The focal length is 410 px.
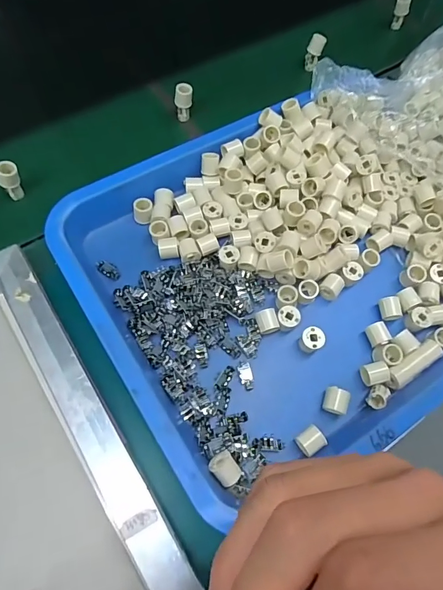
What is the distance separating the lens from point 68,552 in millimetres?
321

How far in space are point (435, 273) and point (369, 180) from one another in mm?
117

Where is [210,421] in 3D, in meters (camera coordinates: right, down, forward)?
(-0.009, 0.106, 0.339)

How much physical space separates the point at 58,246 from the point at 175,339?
0.441ft

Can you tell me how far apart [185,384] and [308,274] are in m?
0.15

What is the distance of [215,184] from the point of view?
1.421 ft

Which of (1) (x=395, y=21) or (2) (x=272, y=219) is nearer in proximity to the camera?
(2) (x=272, y=219)

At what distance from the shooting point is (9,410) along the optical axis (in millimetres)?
359

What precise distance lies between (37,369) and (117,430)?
0.285 ft

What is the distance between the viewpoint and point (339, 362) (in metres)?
0.37

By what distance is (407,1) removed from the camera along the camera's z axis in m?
0.58

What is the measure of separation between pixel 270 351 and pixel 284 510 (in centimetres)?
24.7

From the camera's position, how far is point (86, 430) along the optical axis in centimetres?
31.8

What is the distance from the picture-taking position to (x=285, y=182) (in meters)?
0.41

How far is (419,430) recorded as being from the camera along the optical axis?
1075 millimetres

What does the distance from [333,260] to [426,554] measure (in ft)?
0.97

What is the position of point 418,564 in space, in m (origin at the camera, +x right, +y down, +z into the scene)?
(0.053, 0.072, 0.108)

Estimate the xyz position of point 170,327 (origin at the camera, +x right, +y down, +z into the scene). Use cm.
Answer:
(-4.6, 3.0, 36.9)

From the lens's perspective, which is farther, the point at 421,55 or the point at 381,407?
the point at 421,55

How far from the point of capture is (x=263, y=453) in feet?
1.09

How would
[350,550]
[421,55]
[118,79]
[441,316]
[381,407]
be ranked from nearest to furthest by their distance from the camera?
1. [350,550]
2. [381,407]
3. [441,316]
4. [421,55]
5. [118,79]

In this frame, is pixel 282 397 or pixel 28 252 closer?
pixel 282 397

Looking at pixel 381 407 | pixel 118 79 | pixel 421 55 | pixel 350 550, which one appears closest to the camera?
pixel 350 550
